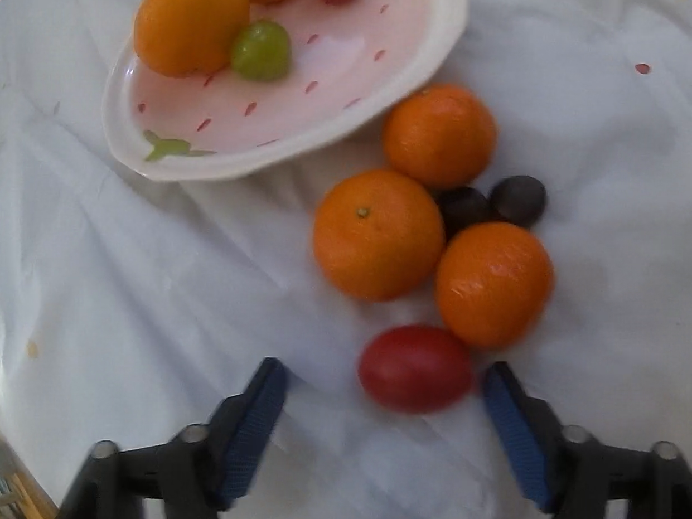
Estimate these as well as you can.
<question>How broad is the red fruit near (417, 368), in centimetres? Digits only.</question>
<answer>3.8</answer>
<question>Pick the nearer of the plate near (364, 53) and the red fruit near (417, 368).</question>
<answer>red fruit</answer>
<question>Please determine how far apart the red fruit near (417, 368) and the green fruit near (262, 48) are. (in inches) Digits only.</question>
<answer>5.8</answer>
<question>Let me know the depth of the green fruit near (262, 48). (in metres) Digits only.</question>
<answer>0.122</answer>
